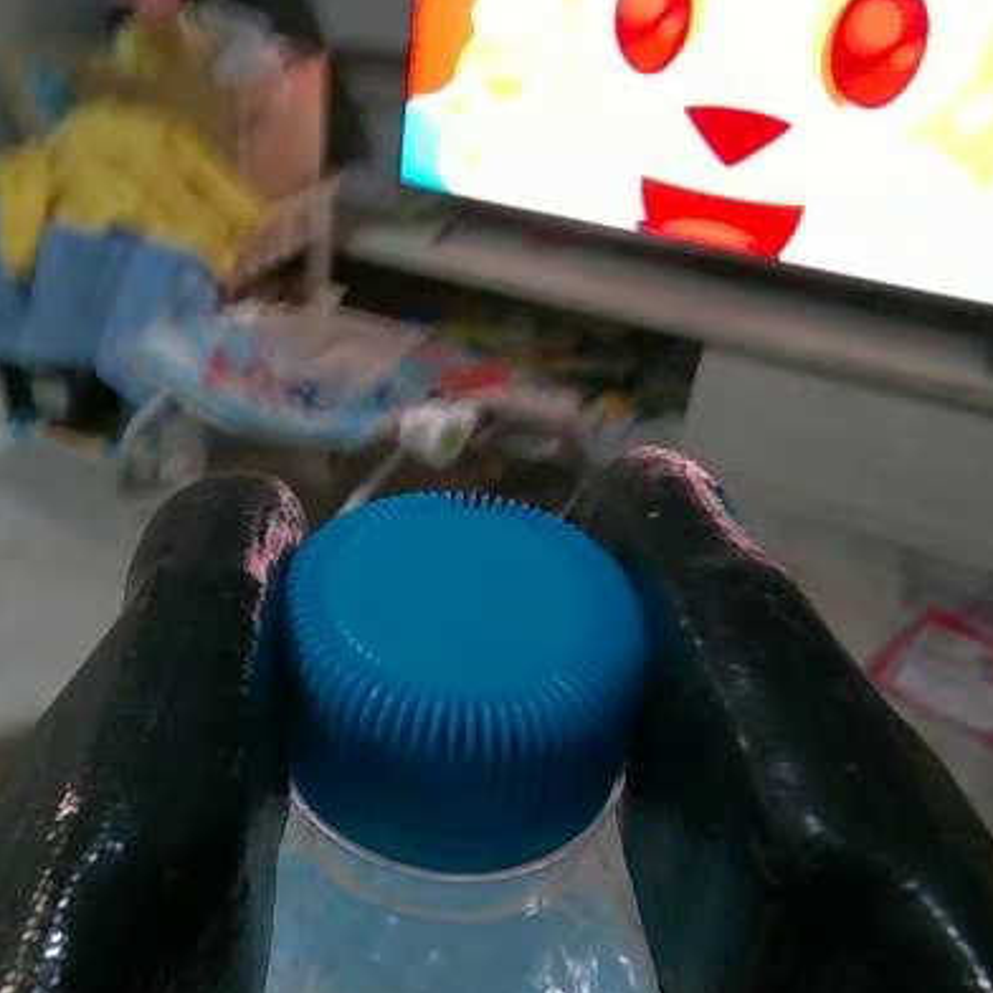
Input: Which of the blue ribbed cap @ x=469, y=642 or the TV would a right-to-left scan of the image pass over first? Answer in JSON.
Output: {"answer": "the TV"}
Input: If the camera may only move in a straight line, which of the TV or the blue ribbed cap @ x=469, y=642 is the shorter trip to bump? Answer in JSON.
Output: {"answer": "the blue ribbed cap"}
Input: If the photo were rotated 360 degrees, which side would the TV end up on, left or right? Answer in JSON.
Output: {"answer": "right"}
Input: Using a depth slice that isolates whichever of the blue ribbed cap @ x=469, y=642 and the TV is nearer, would the slice contain the TV? Answer in JSON.
Output: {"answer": "no"}
